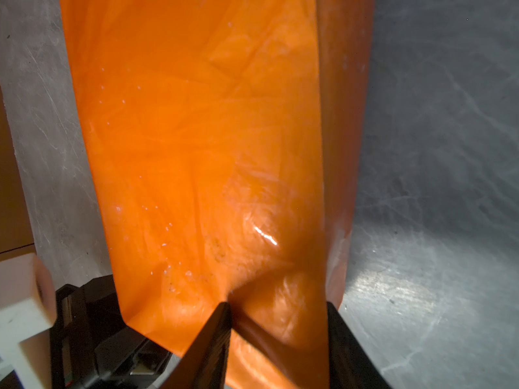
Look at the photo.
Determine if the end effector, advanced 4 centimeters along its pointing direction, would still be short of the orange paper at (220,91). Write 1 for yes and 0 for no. 0
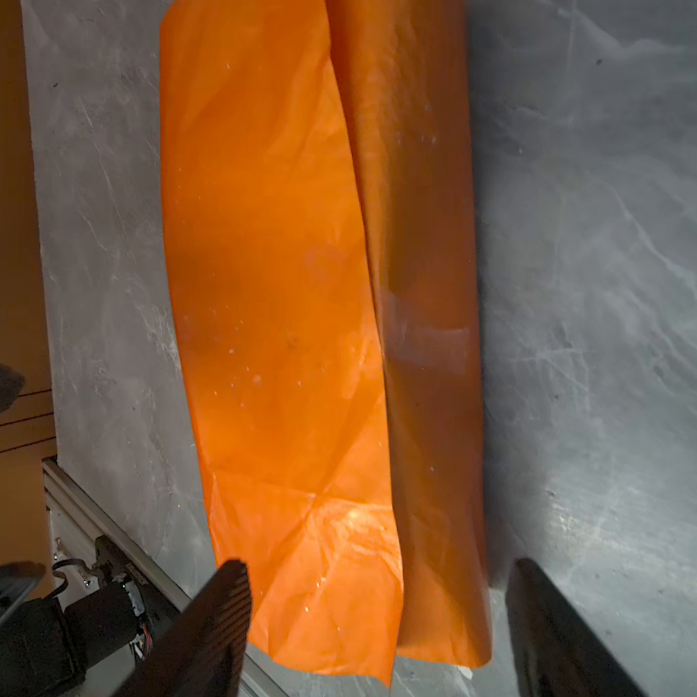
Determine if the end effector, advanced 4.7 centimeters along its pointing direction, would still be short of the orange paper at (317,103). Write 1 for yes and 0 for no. 1
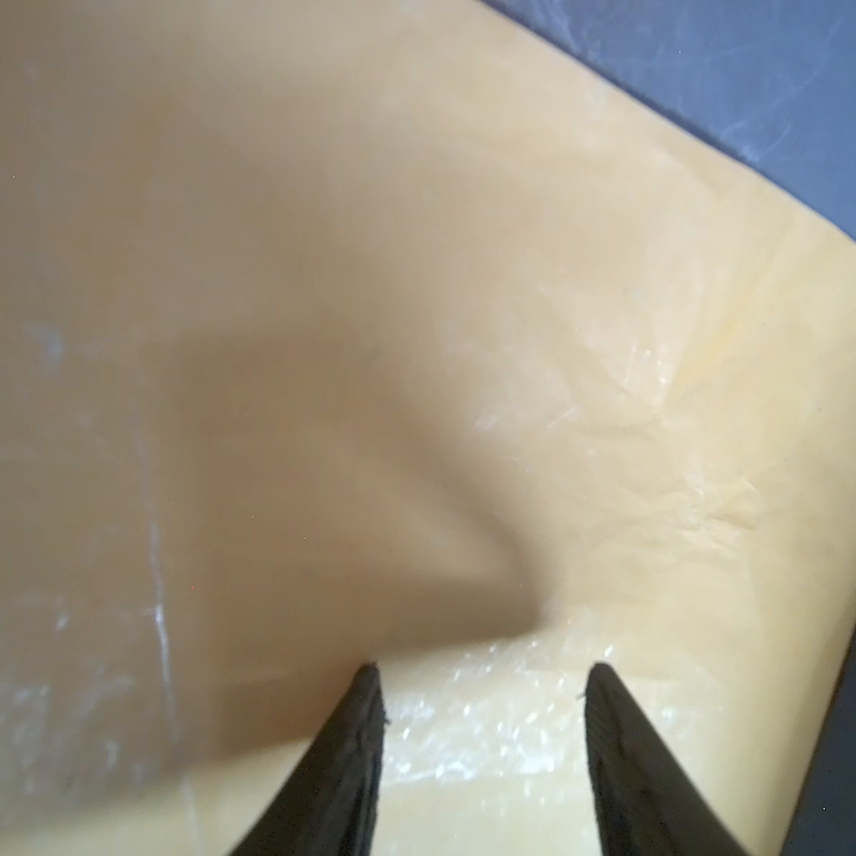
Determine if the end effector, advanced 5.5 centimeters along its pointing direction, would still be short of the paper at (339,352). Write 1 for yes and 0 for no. 0
